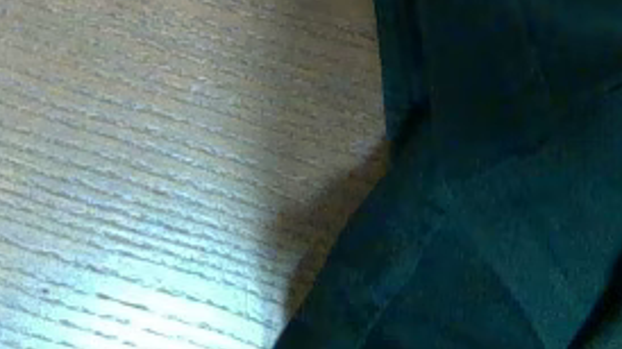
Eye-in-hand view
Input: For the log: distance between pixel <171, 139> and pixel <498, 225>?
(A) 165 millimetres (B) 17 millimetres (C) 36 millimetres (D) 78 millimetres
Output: D
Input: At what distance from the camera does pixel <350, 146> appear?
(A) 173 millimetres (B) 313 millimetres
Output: A
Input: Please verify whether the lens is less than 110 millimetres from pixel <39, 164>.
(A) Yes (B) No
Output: B
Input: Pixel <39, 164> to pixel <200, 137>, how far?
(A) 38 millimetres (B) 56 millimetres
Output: A
